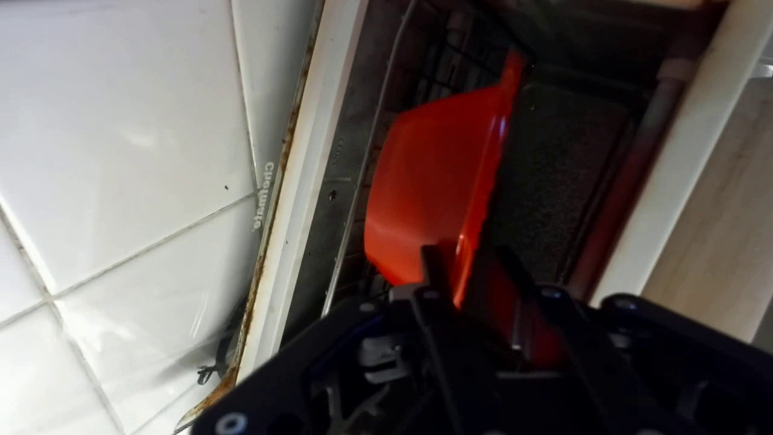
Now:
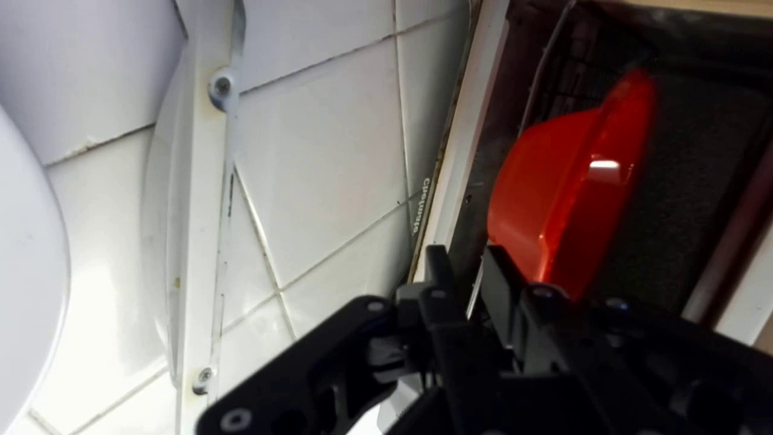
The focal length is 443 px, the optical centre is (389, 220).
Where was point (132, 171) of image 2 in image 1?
out of view
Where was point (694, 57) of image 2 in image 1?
[567, 66]
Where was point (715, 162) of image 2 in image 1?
[586, 174]
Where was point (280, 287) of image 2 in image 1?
[53, 294]
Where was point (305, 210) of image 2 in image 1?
[92, 191]
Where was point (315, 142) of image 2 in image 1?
[102, 99]
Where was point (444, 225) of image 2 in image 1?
[297, 222]
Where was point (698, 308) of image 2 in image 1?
hidden
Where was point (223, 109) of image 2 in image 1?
out of view
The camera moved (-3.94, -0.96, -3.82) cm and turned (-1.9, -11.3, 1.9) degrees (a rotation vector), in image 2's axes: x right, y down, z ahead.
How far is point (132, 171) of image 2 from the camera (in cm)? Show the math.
Match in image 1: out of view, so can't triangulate
Estimated depth ≈ 16.8 cm
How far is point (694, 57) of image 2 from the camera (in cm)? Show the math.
Match in image 1: (567, 66)
Lens distortion: small
Without the rotation = (567, 66) rotated by (1.9, 11.3, -1.9) degrees = (676, 23)
Parallax in y = 23 - 57 = -34 px
Pixels from centre = 23 - 220 = -197 px
Depth = (focal length × move down - pixels from centre × move ahead) / parallax = (443 × (-0.96) - (-197) × (-3.82)) / (-34) = (-425.28 - 752.54) / (-34) = -1177.82 / (-34) = 34.6 cm
